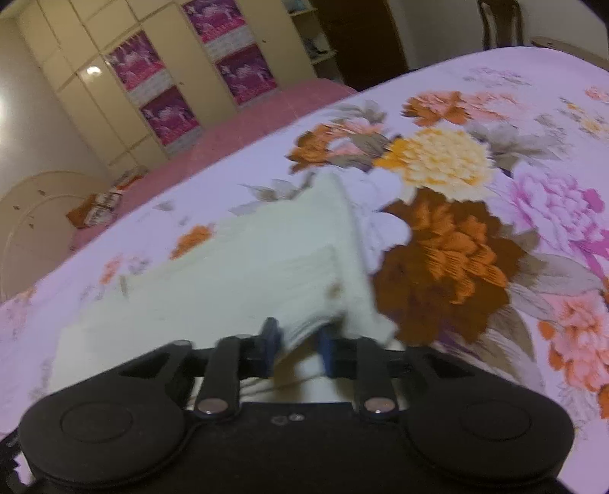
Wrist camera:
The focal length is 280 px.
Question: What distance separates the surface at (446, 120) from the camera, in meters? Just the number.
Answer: 0.267

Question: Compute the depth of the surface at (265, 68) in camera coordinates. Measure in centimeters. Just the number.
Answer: 197.5

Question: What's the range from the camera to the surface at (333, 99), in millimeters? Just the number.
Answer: 1220

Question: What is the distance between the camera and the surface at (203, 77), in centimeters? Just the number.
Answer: 190.2

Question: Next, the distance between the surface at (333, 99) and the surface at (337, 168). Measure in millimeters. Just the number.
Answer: 1163

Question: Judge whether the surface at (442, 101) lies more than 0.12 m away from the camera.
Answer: yes

